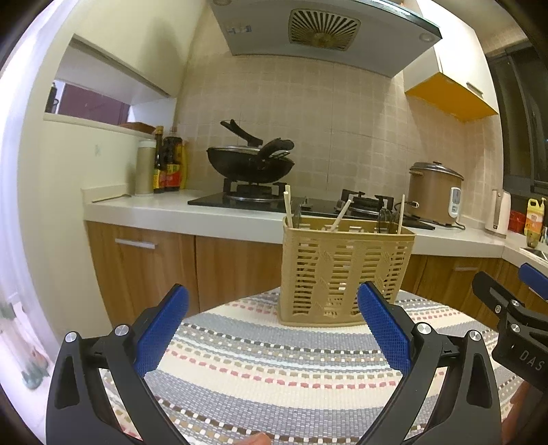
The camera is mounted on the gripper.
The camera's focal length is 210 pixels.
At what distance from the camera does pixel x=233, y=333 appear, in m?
It's 0.257 meters away.
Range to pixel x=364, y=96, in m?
That's 0.878 meters.
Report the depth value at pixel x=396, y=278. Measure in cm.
The depth is 26.2 centimeters.
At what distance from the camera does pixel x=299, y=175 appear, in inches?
Approximately 39.0 inches.
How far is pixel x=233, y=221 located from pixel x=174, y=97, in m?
The distance is about 0.923 meters.
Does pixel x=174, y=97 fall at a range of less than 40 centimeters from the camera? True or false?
False.
